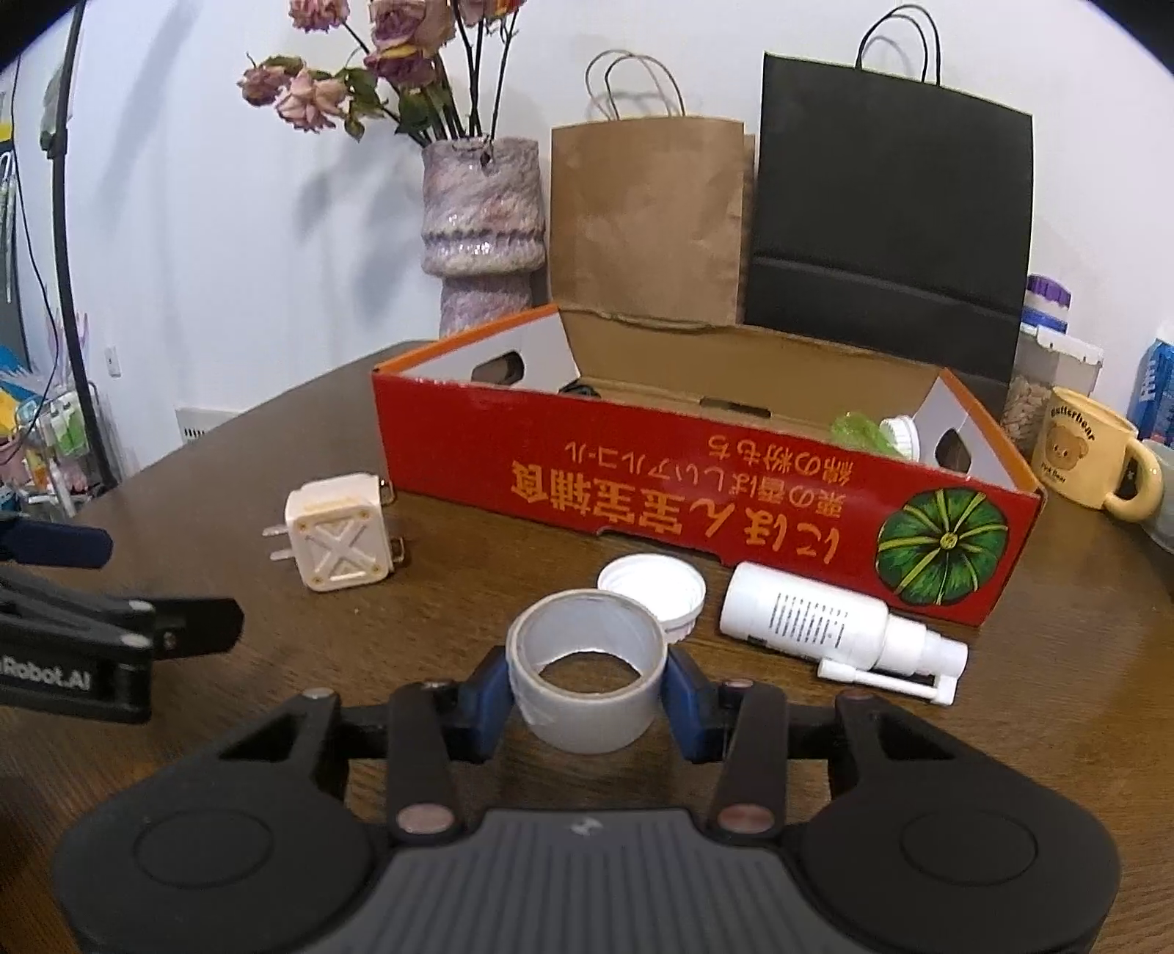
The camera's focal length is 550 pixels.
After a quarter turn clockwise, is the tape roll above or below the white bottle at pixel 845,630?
Above.
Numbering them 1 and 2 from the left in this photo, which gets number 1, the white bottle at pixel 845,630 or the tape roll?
The tape roll.
